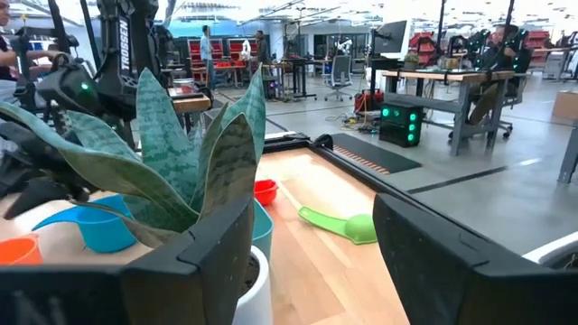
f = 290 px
Increasing the gripper's distance from the green measuring cup seen at <356, 228> requires a lateral move to the left.
If the green measuring cup seen at <356, 228> were picked up and set down at the light blue cup seen at <107, 236>, it would have traveled across the image to the left.
best vertical move in the frame to get away from the green measuring cup seen at <356, 228>: up
